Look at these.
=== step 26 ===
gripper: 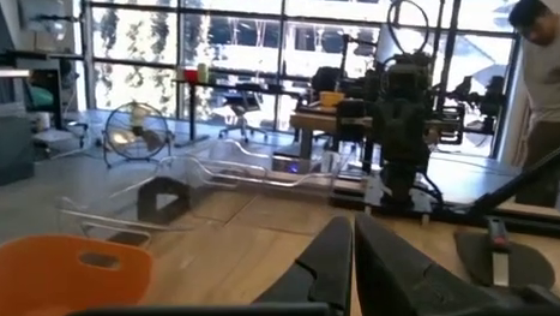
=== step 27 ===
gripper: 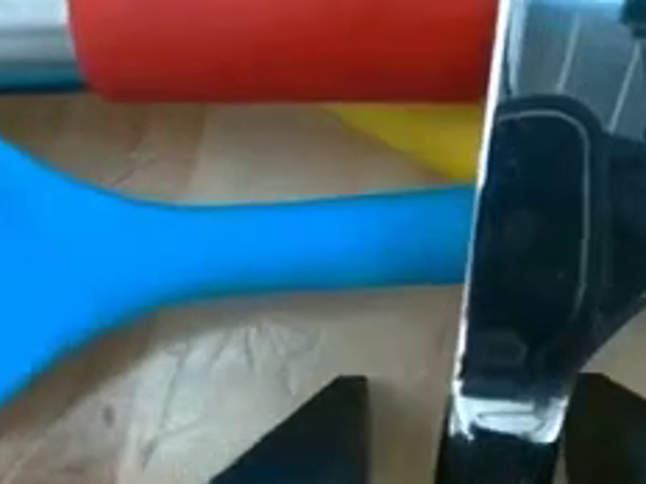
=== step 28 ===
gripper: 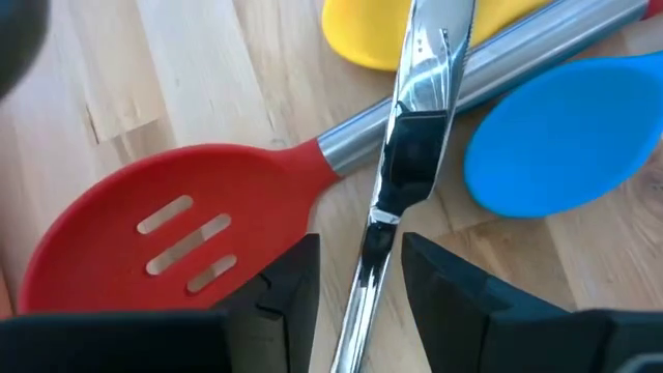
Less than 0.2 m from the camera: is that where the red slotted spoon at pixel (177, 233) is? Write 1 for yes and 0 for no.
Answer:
1
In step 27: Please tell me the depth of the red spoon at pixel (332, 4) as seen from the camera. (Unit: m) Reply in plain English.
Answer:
It's 0.09 m away.
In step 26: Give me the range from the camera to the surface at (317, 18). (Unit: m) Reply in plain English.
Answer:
4.54 m from the camera.
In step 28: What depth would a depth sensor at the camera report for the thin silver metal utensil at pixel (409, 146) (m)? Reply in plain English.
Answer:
About 0.11 m.
